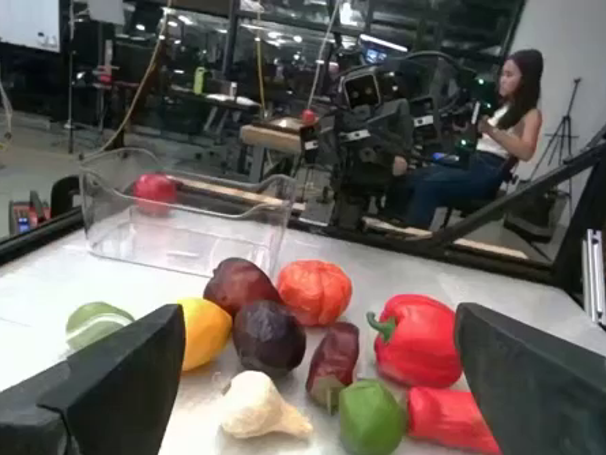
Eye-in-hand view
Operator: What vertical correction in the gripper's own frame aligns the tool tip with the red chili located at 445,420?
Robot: Down 7 inches.
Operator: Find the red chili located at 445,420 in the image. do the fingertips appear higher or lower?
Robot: Higher.
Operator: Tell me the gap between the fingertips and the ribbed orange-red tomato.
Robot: 14 inches.
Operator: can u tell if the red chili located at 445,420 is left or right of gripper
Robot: Right.
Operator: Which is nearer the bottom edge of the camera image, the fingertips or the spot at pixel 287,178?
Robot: The fingertips.
